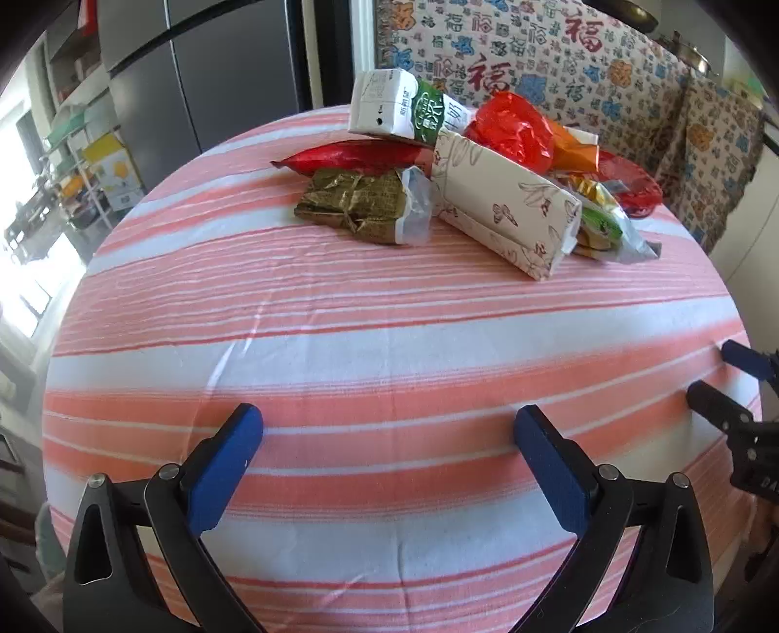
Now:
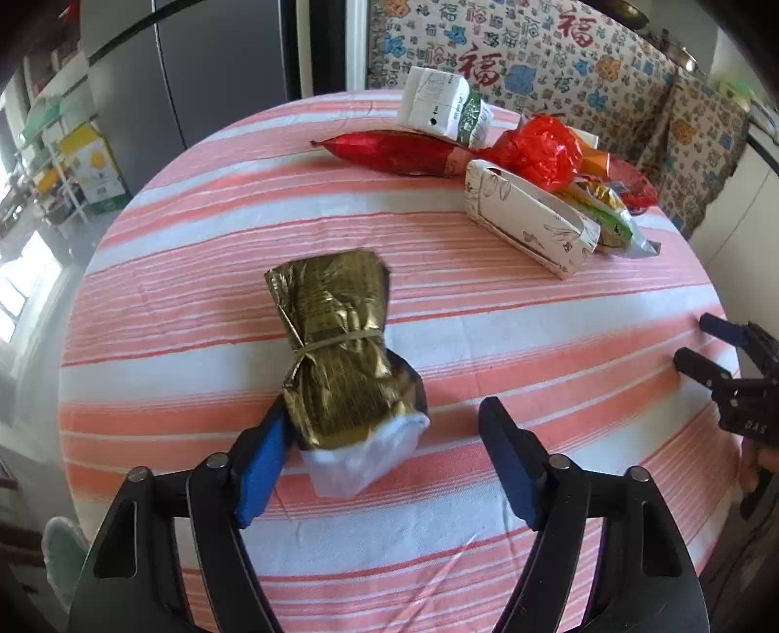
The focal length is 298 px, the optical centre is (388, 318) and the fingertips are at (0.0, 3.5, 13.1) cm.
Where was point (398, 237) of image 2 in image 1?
[340, 245]
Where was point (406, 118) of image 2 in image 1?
[355, 122]
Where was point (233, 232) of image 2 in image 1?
[200, 242]
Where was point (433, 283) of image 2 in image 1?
[374, 292]
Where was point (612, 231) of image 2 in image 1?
[598, 230]
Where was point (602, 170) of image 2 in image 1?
[590, 164]
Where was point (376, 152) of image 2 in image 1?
[338, 164]
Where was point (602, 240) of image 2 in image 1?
[589, 242]
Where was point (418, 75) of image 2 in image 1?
[363, 76]
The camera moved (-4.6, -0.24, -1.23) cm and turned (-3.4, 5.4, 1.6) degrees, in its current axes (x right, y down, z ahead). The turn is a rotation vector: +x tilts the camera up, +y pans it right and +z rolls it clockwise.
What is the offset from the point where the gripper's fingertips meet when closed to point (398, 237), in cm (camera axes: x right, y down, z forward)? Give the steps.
Match in image 1: (340, 245)
Lens distortion: small
With the camera's turn undone = (340, 245) rotated by (3.4, -5.4, -1.6) degrees = (307, 226)
Parallax in x = 307 - 398 = -91 px
Pixels from centre = 307 - 388 = -81 px
Depth = (focal length × move right - pixels from centre × move ahead) / parallax = (298 × (-4.6) - (-81) × (-1.23)) / (-91) = (-1370.8 - 99.63) / (-91) = -1470.43 / (-91) = 16.2 cm
Right of the camera = (x - centre x) × depth / focal length = (398 - 388) × 16.2 / 298 = 0.5 cm
Down from the camera = (y - centre y) × depth / focal length = (237 - 318) × 16.2 / 298 = -4.4 cm
Offset = (right, down, depth) - fingertips = (0.5, -4.4, 16.2) - (0.0, 3.5, 13.1) = (0.5, -7.9, 3.1) cm
Would the fingertips close on that exact spot? no
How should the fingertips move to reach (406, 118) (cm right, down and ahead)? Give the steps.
Match in image 1: (355, 122)
Lens distortion: too large to triangulate
Depth ≈ 15.2 cm
Right of the camera ≈ 1.1 cm
Down from the camera ≈ -12.2 cm
Offset = (right, down, depth) - fingertips = (1.1, -12.2, 15.2) - (0.0, 3.5, 13.1) = (1.1, -15.7, 2.1) cm
Would the fingertips close on that exact spot? no
